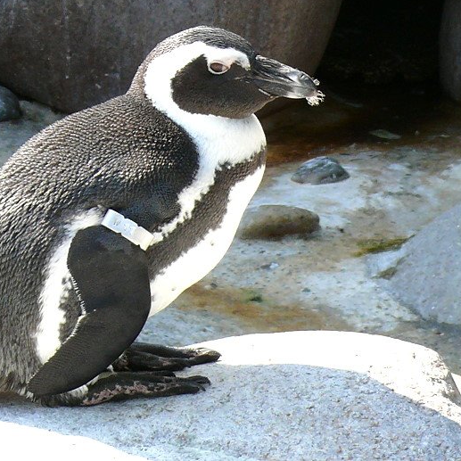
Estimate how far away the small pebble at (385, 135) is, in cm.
1182.8
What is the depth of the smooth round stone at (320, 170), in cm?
1031.2
